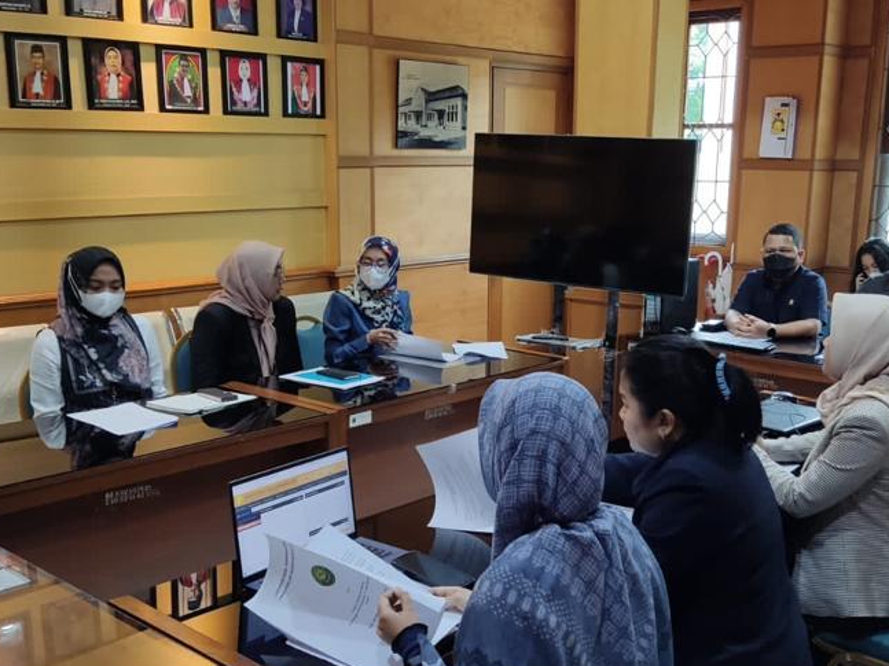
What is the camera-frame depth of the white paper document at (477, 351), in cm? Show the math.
Edge pixels: (453, 350), (507, 350)
Actual span parallel to the image plane ~ 19.4 cm
Span in pixels = 507 - 453 = 54 px
Focal length ~ 1020 px
Distance from the camera = focal length * actual span / span in pixels = 1020 * 19.4 / 54 = 366.4 cm
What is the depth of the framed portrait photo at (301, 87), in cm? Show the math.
Edge pixels: (303, 57), (303, 118)
Actual span parallel to the image plane ~ 30.5 cm
Span in pixels = 118 - 57 = 61 px
Distance from the camera = focal length * actual span / span in pixels = 1020 * 30.5 / 61 = 510.0 cm
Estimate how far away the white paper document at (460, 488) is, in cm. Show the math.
Edge pixels: (462, 431), (477, 534)
Actual span parallel to the image plane ~ 23.1 cm
Span in pixels = sqrt((477 - 462)**2 + (534 - 431)**2) = 104 px
Distance from the camera = focal length * actual span / span in pixels = 1020 * 23.1 / 104 = 226.6 cm
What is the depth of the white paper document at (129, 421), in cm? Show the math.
Edge pixels: (66, 415), (178, 418)
Actual span parallel to the image plane ~ 29.4 cm
Span in pixels = sqrt((178 - 66)**2 + (418 - 415)**2) = 112 px
Distance from the camera = focal length * actual span / span in pixels = 1020 * 29.4 / 112 = 267.8 cm
